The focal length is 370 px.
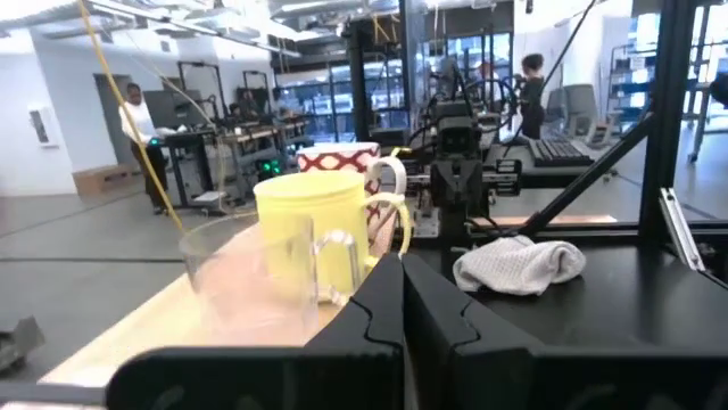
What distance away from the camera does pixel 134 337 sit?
26.2cm

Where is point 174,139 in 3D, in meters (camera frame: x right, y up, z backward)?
(-2.207, 0.789, -4.193)

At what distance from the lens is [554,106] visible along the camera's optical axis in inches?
175.67

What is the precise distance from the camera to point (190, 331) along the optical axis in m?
0.26

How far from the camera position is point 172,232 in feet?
12.27

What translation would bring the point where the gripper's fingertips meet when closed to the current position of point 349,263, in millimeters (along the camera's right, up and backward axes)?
(-20, -11, -92)

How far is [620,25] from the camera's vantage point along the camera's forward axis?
4.49 metres

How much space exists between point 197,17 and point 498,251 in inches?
226.66

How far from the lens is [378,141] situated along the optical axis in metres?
1.26

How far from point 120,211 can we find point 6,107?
2.49 meters

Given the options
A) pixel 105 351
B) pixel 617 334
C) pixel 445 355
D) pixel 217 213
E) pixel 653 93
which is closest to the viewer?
pixel 445 355

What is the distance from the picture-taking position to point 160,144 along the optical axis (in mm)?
4158

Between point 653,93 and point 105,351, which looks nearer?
point 105,351

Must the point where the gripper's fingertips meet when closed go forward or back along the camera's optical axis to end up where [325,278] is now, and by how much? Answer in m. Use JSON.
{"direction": "forward", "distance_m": 0.097}

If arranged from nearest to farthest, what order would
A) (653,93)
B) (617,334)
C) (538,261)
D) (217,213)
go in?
(617,334) < (538,261) < (653,93) < (217,213)

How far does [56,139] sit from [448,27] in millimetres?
5910

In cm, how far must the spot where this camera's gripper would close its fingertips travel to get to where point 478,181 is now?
44.5

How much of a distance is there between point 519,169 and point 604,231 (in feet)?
1.07

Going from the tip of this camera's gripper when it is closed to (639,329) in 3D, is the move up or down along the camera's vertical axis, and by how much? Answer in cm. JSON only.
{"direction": "down", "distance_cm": 12.8}

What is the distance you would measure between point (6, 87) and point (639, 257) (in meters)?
7.38

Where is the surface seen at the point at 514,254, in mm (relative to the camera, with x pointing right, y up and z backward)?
(233, -73, -578)

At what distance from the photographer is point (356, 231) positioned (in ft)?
0.90

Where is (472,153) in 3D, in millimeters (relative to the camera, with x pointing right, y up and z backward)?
(157, 82, -547)

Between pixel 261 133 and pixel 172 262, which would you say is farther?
pixel 261 133

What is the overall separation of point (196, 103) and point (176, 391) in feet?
15.94

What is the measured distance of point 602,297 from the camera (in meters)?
0.51

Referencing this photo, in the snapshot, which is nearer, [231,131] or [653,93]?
[653,93]
